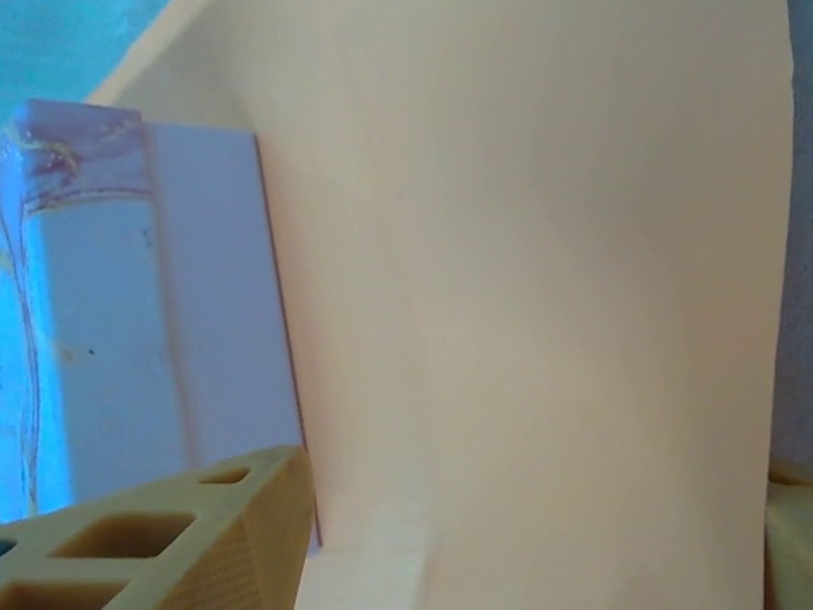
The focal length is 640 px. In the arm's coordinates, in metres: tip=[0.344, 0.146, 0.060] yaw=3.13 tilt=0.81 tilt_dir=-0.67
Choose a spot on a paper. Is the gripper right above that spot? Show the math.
Paper: at (507, 73)
Going straight down, the gripper lands at: (654, 409)
Gap right in the picture: about -0.037 m
Gap up in the picture: about 0.074 m
Picture right, in the arm's axes = (cos(yaw), sin(yaw)) = (cos(3.13), sin(3.13)) = (-1.000, 0.012)
Picture up, in the arm's axes = (-sin(yaw), cos(yaw)) = (-0.012, -1.000)
Move = gap right * picture right + gap up * picture up = -0.037 * (-1.000, 0.012) + 0.074 * (-0.012, -1.000) = (0.036, -0.074) m
Goal = tip + move = (0.344, 0.146) + (0.036, -0.074) = (0.380, 0.072) m
Distance to move = sqrt(0.036^2 + (-0.074)^2) = 0.082 m
Lined up (within 0.02 m)? 0.082 >= 0.02, so no
